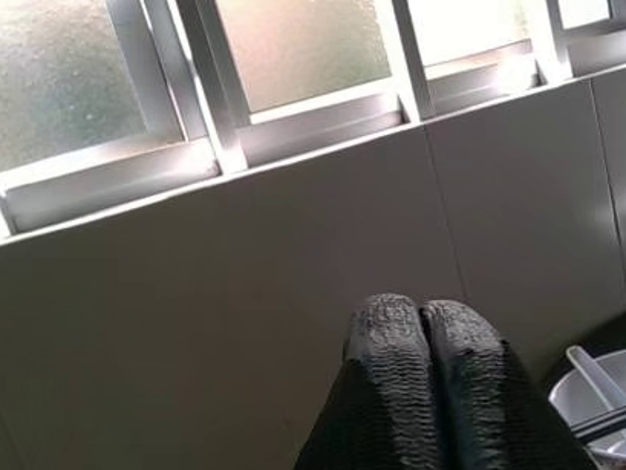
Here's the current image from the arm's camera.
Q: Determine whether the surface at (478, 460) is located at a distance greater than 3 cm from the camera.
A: Yep
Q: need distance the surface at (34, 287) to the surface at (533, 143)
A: 43.7 cm
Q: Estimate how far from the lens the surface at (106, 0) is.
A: 55.6 cm
